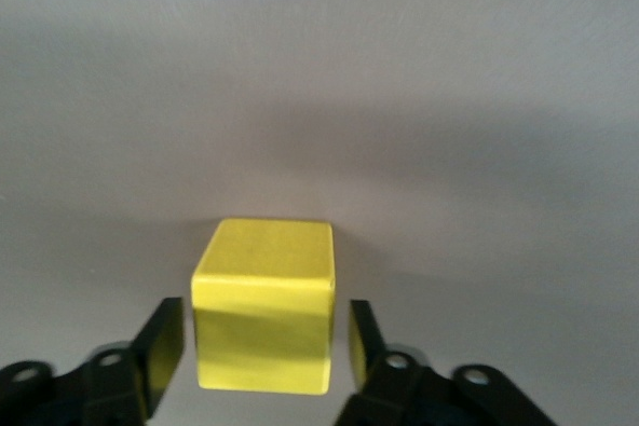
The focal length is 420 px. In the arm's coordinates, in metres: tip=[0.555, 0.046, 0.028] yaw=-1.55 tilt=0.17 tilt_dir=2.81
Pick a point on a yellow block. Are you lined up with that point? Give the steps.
Yellow block: pixel (263, 305)
Going straight down, the gripper lands at: (268, 320)
Gap right in the picture ~ 0.000 m
Gap up in the picture ~ 0.018 m
Picture right, in the arm's axes = (cos(yaw), sin(yaw)) = (cos(-1.55), sin(-1.55)) = (0.021, -1.000)
Picture up, in the arm's axes = (-sin(yaw), cos(yaw)) = (1.000, 0.021)
Move = gap right * picture right + gap up * picture up = 0.000 * (0.021, -1.000) + 0.018 * (1.000, 0.021) = (0.018, 0.000) m
Target = tip + move = (0.555, 0.046) + (0.018, 0.000) = (0.573, 0.046) m
Distance to move = sqrt(0.018**2 + 0.000**2) = 0.018 m
Lined up (within 0.02 m)? 0.018 < 0.02, so yes
